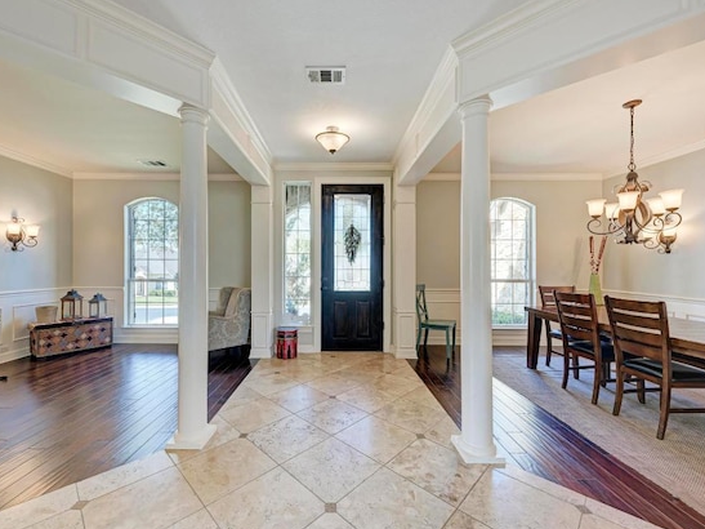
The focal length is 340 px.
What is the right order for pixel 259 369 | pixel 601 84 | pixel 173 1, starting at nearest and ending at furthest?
pixel 173 1 → pixel 601 84 → pixel 259 369

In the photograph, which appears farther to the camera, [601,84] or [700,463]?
[601,84]

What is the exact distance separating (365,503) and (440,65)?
293cm

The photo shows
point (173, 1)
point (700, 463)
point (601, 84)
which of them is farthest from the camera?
point (601, 84)

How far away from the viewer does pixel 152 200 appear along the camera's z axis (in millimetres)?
5609

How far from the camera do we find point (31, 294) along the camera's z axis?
4.65 meters

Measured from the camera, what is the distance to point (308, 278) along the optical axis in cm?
521

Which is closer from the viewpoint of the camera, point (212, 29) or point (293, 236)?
point (212, 29)

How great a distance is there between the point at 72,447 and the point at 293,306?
3.16 m

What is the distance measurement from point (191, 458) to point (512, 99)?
10.5ft

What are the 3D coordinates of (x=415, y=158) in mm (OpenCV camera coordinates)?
(660, -1136, 3654)

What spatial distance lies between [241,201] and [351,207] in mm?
1858

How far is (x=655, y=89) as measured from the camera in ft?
9.96

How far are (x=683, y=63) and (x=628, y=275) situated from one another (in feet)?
12.1

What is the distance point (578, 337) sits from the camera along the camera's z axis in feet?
12.0

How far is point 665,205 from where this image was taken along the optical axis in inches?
147

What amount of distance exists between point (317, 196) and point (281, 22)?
308cm

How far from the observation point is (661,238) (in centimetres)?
455

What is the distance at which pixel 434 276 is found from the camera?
5769 millimetres

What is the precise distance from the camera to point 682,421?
3007mm

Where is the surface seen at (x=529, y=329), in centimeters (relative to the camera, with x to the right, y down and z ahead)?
(231, 85, 462)

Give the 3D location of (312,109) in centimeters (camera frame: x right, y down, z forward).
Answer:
(-40, -150, 325)
